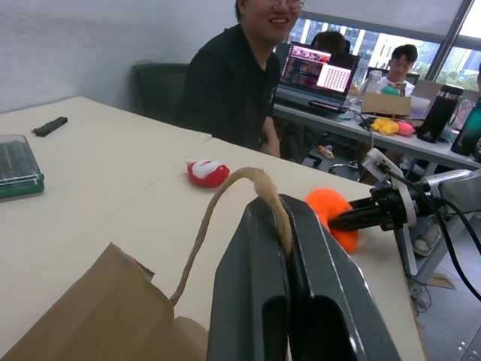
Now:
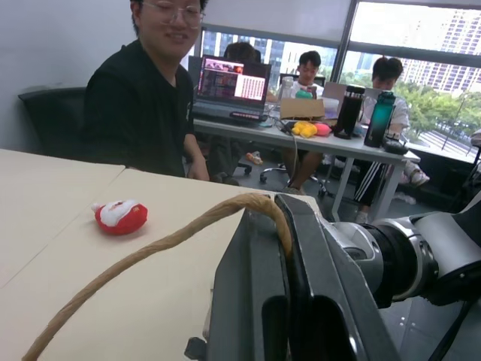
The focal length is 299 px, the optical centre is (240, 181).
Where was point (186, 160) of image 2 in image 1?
[261, 141]
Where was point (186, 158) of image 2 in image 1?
[262, 139]
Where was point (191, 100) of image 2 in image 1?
[276, 85]
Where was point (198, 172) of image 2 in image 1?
[269, 155]
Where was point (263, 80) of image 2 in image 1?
[349, 71]
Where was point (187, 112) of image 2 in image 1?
[271, 96]
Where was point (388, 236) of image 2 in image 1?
moved
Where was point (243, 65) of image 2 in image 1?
[330, 55]
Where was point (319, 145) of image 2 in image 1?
[398, 144]
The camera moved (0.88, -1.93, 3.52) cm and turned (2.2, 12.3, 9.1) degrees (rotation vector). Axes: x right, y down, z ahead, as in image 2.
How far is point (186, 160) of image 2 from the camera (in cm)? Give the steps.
In image 1: (261, 141)
Lens distortion: small
With the camera's turn undone = (261, 141) rotated by (-2.2, -12.3, -9.1) degrees = (191, 155)
Shift in x = 191 - 186 = 5 px, too small to triangulate
Depth by eye ≈ 106.5 cm
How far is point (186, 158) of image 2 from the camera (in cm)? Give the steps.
In image 1: (262, 139)
Lens distortion: small
With the camera's turn undone = (262, 139) rotated by (-2.2, -12.3, -9.1) degrees = (192, 152)
Shift in x = 192 - 186 = 6 px, too small to triangulate
Depth by eye ≈ 106.3 cm
